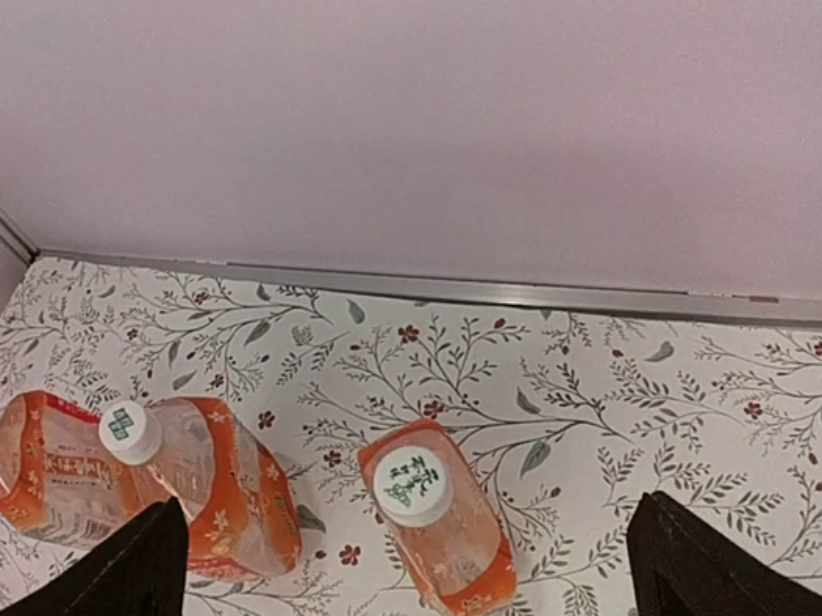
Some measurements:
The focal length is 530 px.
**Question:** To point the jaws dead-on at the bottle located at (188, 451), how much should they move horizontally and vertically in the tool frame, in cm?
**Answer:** 11.6 cm to the left; 11.7 cm down

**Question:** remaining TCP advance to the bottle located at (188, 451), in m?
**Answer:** approximately 0.131 m

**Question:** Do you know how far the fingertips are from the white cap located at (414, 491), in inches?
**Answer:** approximately 4.1 in

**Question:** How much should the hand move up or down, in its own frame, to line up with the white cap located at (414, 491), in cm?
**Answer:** 7.3 cm down

